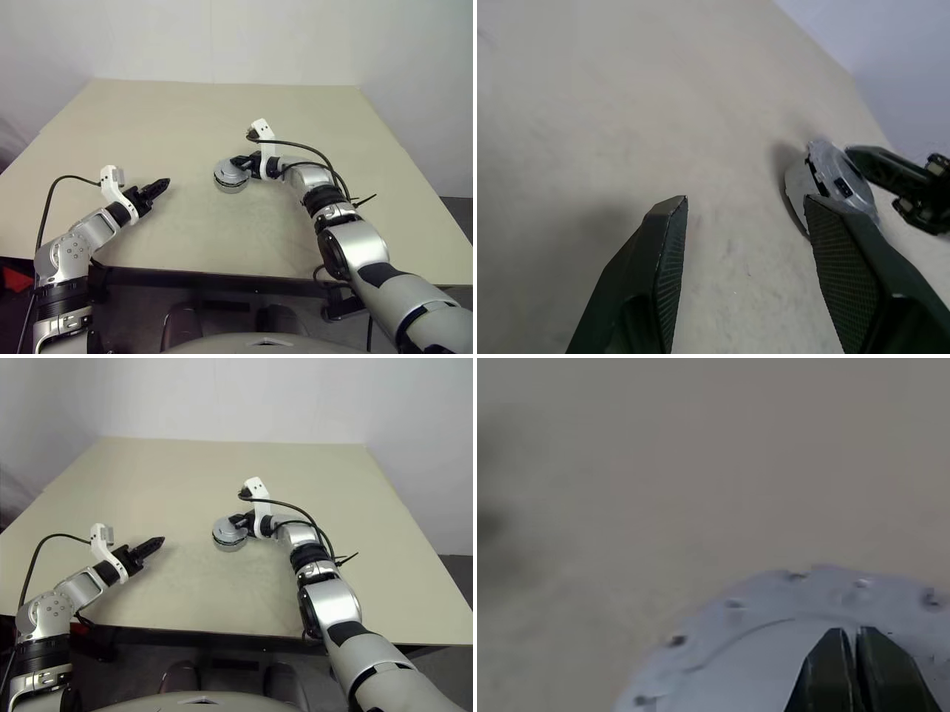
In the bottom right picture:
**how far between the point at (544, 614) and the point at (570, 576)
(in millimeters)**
14 millimeters

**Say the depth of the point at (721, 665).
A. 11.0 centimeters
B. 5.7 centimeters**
A.

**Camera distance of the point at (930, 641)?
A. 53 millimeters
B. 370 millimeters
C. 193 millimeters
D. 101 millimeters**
D.

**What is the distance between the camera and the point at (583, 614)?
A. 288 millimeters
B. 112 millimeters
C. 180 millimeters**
C.

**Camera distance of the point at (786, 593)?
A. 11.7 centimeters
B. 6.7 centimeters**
A.

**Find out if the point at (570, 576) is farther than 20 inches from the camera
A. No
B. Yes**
A.

